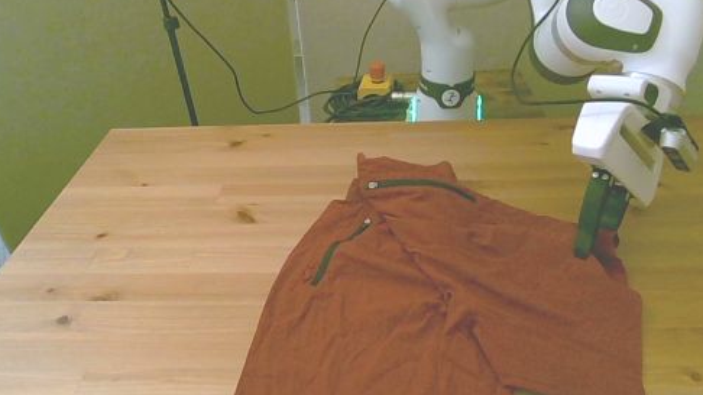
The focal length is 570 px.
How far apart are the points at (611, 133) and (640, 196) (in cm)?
15.7
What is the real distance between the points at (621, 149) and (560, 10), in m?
0.182
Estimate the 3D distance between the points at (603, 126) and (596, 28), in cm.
12.3
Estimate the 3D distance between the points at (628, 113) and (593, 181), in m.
0.085
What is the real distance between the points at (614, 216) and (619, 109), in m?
0.150
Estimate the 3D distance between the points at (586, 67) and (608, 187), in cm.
16.7
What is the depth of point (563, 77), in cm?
76.9
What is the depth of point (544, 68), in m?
0.774
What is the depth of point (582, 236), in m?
0.651
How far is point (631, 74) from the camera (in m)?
0.665
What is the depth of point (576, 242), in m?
0.655
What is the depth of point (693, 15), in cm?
66.1
